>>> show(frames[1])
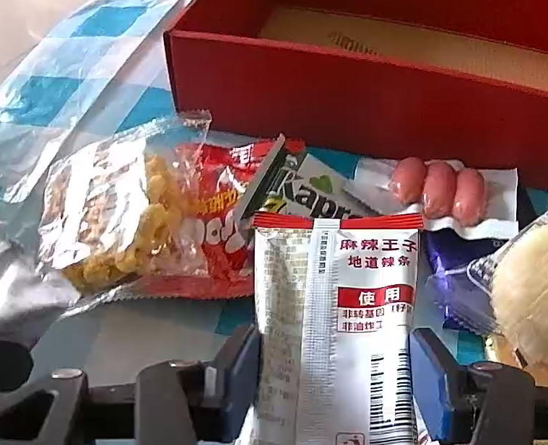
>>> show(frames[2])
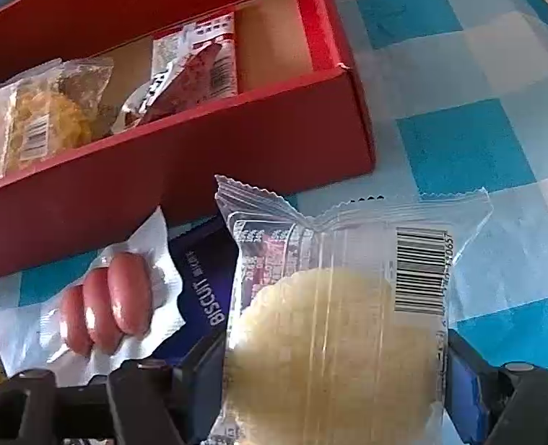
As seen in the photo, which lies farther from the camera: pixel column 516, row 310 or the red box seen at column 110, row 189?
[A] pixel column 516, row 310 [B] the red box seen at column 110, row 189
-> [B]
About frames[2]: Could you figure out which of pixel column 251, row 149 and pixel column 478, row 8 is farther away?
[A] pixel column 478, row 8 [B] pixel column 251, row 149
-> [A]
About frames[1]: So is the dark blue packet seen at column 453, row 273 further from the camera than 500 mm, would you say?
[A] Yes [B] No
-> [B]
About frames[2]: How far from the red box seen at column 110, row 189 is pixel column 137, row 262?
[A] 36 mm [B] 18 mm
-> [A]
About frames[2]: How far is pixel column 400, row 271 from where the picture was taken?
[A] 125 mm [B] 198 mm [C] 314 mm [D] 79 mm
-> [A]
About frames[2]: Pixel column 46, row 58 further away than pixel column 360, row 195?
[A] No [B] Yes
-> [B]
